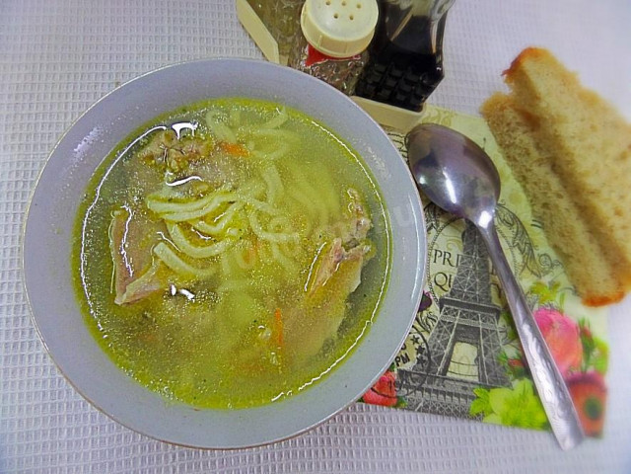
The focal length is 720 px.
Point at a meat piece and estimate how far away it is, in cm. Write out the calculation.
Location: (323, 304)
Endpoints: (289, 360), (362, 244)
Size in the image = √((362 - 289)² + (360 - 244)²) = 137 px
True size ≈ 6.3 cm
Distance = focal length × true size / size in the image = 720 × 6.3 / 137 = 33.1 cm
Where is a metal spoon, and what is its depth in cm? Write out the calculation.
Location: (477, 204)
Endpoints: (430, 124), (578, 441)
Size in the image = √((578 - 430)² + (441 - 124)²) = 350 px
True size ≈ 17.9 cm
Distance = focal length × true size / size in the image = 720 × 17.9 / 350 = 36.8 cm
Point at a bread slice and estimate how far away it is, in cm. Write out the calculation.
Location: (552, 203)
Endpoints: (493, 95), (607, 300)
Size in the image = √((607 - 493)² + (300 - 95)²) = 235 px
True size ≈ 12.6 cm
Distance = focal length × true size / size in the image = 720 × 12.6 / 235 = 38.6 cm
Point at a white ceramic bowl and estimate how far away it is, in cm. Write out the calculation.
Location: (59, 246)
Endpoints: (24, 264), (423, 240)
Size in the image = √((423 - 24)² + (264 - 240)²) = 400 px
True size ≈ 17.2 cm
Distance = focal length × true size / size in the image = 720 × 17.2 / 400 = 31.0 cm
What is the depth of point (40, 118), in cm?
35.9
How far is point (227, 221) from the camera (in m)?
0.331
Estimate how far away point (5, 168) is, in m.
0.348
